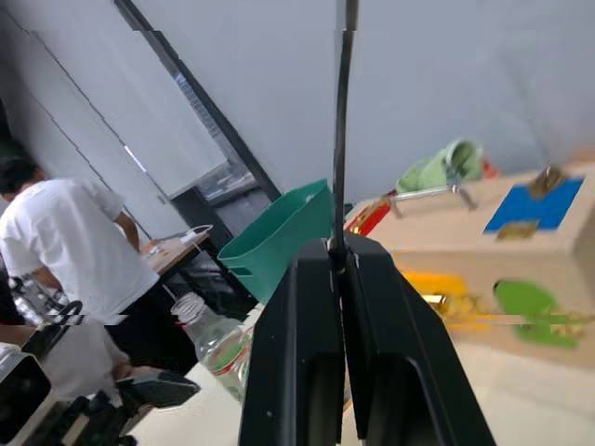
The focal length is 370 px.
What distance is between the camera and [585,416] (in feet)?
0.893

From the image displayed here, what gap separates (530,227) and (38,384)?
0.364m

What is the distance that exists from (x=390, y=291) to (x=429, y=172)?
22.91 inches

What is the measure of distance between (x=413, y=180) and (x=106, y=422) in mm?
584

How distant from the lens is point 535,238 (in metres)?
0.265

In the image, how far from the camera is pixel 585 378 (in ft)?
0.959

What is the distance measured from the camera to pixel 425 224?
0.382m

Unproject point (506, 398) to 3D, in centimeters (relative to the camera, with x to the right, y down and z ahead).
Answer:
(18.6, 15.8, 31.9)

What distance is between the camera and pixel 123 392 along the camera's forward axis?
10.86 inches

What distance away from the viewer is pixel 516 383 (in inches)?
12.77

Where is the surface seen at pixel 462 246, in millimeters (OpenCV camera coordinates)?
(146, 23, 318)

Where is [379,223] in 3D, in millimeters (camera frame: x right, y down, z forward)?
(103, 3, 452)

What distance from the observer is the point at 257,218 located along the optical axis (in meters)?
0.777

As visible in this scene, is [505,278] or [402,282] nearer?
[402,282]

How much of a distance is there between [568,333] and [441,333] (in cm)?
30.0

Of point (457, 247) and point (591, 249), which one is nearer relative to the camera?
point (591, 249)

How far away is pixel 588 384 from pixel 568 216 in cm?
14.0

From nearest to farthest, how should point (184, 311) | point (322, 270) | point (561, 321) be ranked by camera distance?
1. point (322, 270)
2. point (561, 321)
3. point (184, 311)

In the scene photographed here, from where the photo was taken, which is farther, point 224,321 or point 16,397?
point 224,321

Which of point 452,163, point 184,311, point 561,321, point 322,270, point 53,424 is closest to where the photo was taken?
point 322,270

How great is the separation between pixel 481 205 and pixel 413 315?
32.2 cm

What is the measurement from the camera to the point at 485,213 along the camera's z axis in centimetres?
33.0

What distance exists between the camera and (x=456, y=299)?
361 millimetres
